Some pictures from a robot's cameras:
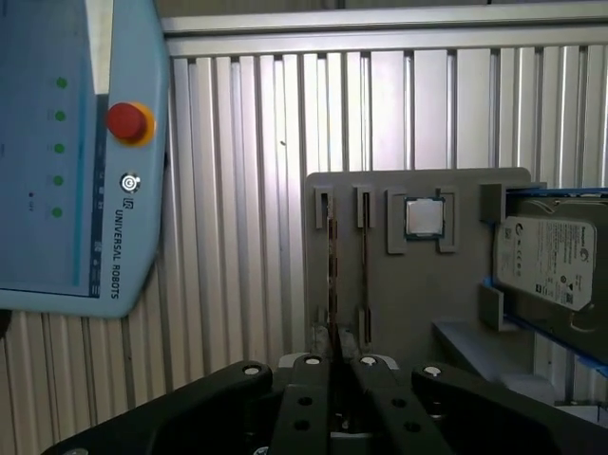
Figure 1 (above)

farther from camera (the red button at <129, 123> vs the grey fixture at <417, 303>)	grey fixture
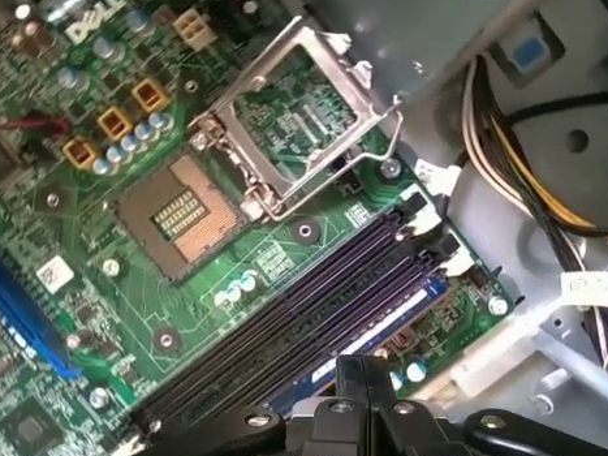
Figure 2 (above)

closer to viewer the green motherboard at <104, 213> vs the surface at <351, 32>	surface at <351, 32>
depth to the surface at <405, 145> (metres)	0.216
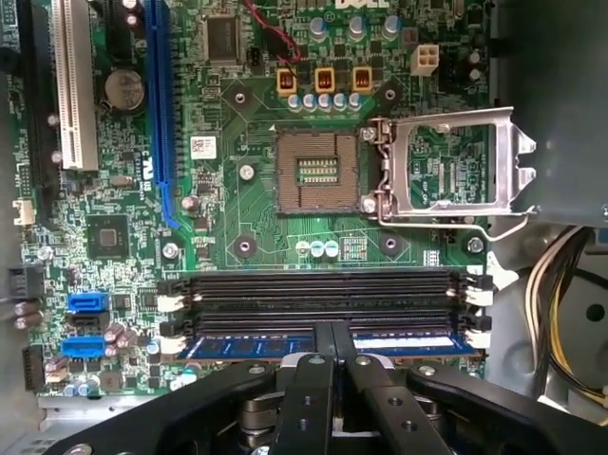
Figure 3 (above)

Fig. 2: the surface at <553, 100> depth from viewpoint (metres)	0.212
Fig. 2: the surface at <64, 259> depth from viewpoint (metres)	0.218
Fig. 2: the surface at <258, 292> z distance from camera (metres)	0.215
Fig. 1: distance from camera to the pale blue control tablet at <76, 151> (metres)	0.323
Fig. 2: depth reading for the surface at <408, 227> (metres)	0.197
